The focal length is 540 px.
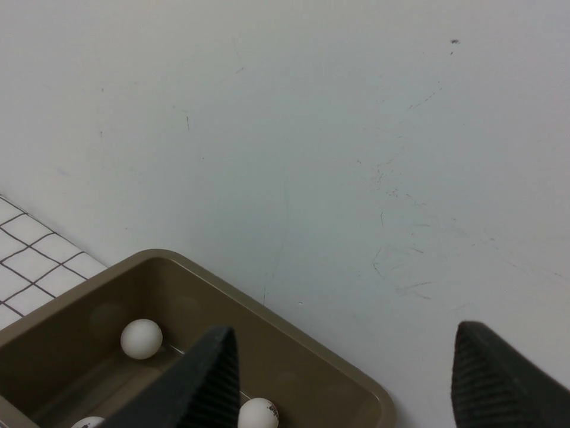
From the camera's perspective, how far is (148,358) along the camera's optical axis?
1.891 ft

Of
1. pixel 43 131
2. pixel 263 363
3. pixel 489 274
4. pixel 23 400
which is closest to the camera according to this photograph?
pixel 489 274

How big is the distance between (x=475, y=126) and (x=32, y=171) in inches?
20.83

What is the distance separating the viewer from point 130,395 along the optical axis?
1.763 feet

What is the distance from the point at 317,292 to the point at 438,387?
14.6cm

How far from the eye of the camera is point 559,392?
0.271ft

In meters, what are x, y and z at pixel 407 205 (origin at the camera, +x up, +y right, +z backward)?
(0.007, 0.102, -0.445)

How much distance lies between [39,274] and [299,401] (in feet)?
1.06

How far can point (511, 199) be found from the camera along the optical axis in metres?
0.40

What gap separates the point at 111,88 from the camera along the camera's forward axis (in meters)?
0.56

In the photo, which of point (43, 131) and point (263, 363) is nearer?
point (263, 363)

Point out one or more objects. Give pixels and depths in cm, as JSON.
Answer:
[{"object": "wall", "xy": [354, 118], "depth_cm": 44.1}]

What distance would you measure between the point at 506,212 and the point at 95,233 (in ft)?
1.55

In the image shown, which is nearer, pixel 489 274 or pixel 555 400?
pixel 555 400

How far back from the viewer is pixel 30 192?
0.70 metres

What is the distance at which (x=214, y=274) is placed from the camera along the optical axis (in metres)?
0.59

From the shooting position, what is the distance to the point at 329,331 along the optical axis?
540 mm

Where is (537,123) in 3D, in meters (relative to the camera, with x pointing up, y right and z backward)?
(0.064, 0.178, -0.370)
